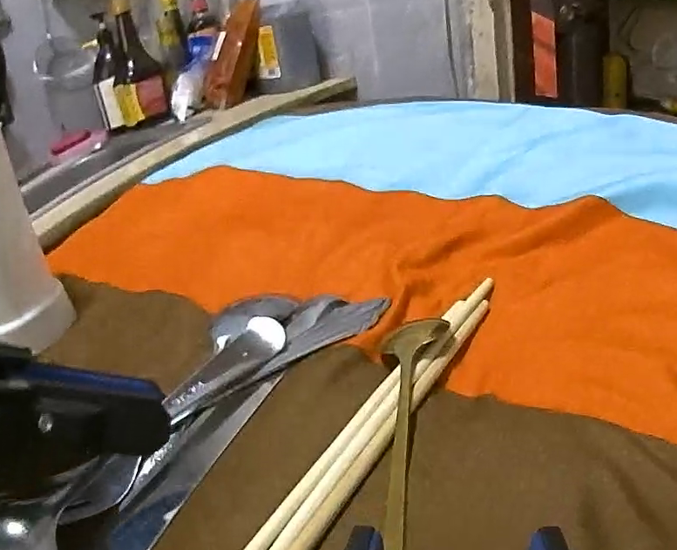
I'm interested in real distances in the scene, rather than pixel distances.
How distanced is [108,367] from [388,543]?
6.57 inches

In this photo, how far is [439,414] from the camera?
0.549 ft

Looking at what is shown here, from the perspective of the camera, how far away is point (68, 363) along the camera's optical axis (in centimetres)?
25.2

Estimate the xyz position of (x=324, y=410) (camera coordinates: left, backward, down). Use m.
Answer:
(0.005, -0.177, 0.045)

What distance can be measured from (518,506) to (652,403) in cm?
6.4

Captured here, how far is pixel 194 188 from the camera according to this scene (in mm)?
431

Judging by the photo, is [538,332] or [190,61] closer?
[538,332]

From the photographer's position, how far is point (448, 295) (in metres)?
0.23

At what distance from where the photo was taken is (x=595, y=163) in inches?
12.33

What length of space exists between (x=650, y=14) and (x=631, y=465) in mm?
1959

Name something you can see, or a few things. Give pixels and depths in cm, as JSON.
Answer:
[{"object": "gold spoon", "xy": [400, 485], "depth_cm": 14.2}]

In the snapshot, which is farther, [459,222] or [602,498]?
[459,222]

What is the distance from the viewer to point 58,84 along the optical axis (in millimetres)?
959

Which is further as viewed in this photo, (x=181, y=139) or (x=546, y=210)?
(x=181, y=139)

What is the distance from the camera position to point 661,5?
1.47 meters

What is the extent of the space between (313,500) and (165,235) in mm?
276

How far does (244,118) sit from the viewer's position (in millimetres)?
740

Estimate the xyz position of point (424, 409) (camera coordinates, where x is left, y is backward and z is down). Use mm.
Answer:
(-28, -171, 44)
